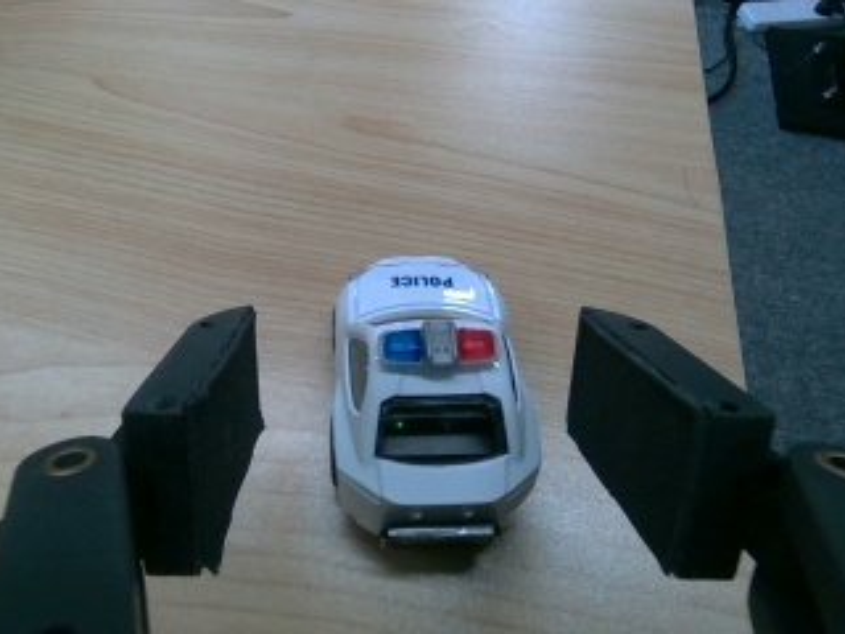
Ignore everything else; how wide is the toy police car @ 434,423?
0.038 meters wide.
distance camera the toy police car @ 434,423
About 0.106 meters from the camera.
